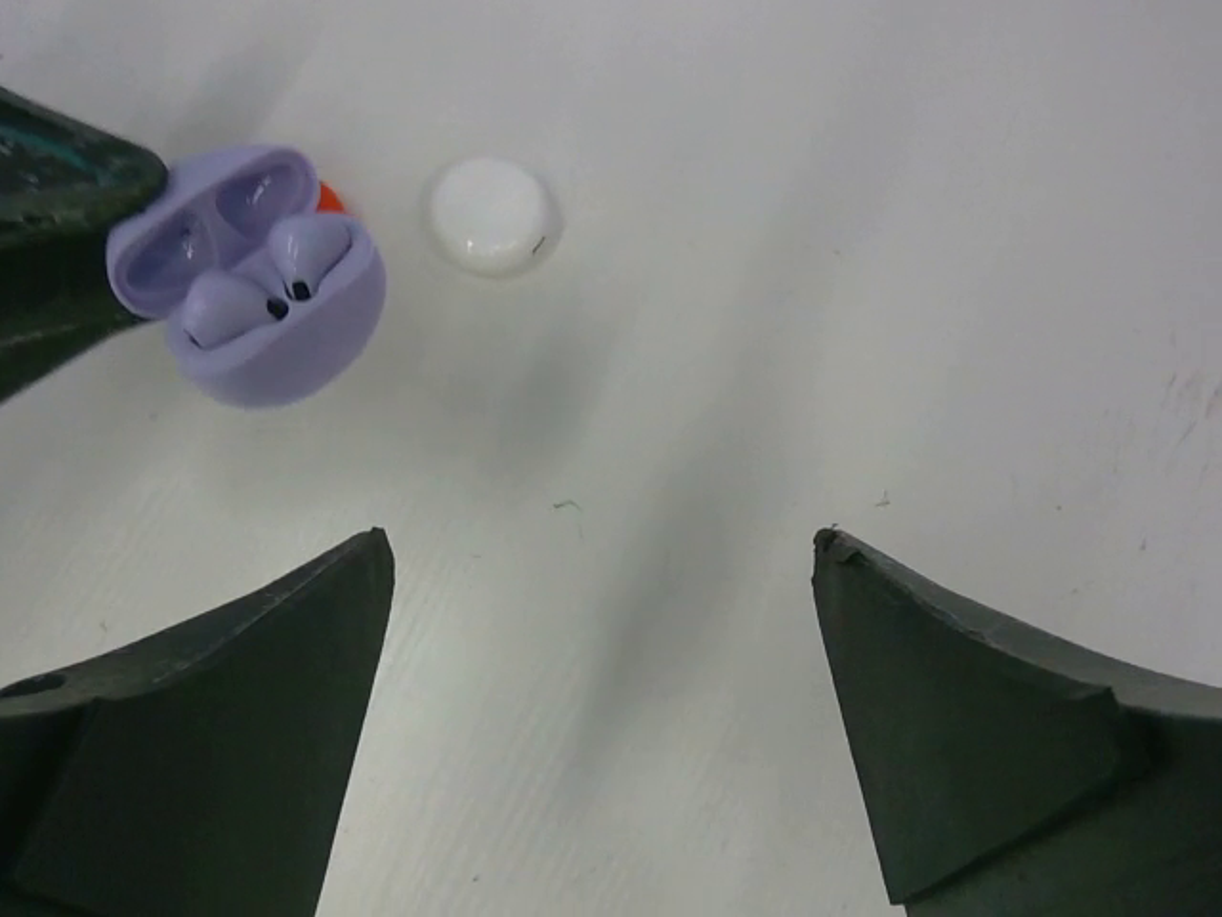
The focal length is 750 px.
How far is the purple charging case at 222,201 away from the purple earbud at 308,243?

roughly 0.018 metres

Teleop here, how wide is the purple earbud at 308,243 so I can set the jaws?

roughly 0.014 metres

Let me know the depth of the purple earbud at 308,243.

roughly 0.153 metres

